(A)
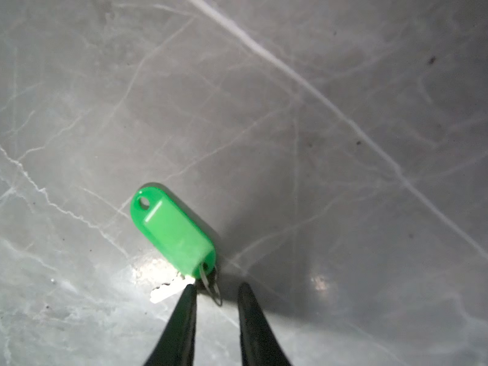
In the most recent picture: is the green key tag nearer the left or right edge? Left
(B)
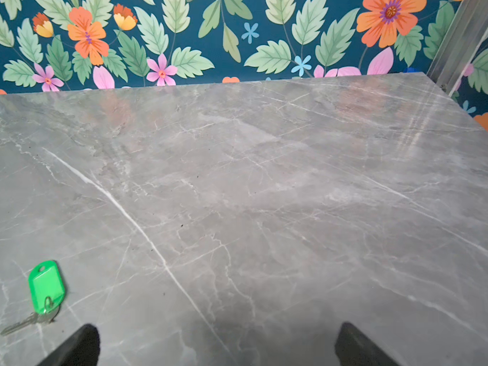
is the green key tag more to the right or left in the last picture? Left
